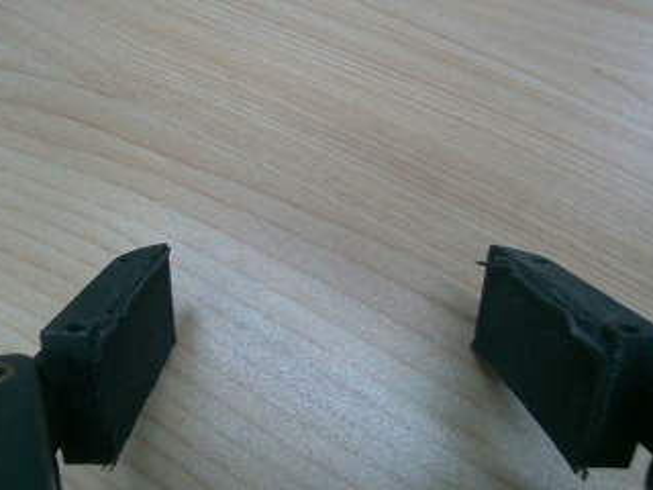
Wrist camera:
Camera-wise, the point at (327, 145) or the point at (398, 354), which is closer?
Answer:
the point at (398, 354)
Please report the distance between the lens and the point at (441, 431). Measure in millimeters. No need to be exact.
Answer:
98 mm
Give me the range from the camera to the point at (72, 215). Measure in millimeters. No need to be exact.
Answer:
116 mm
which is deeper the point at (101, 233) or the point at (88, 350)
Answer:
the point at (101, 233)
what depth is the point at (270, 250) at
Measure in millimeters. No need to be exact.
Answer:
116 mm
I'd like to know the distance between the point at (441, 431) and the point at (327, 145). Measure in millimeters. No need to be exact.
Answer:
82 mm
